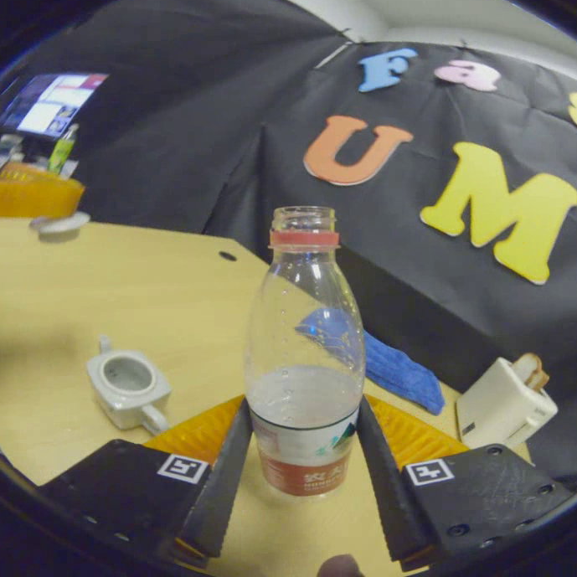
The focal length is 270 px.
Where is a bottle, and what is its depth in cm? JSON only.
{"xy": [303, 351], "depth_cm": 10.7}
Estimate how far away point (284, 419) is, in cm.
10.6
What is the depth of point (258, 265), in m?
0.86
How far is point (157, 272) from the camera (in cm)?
53.0
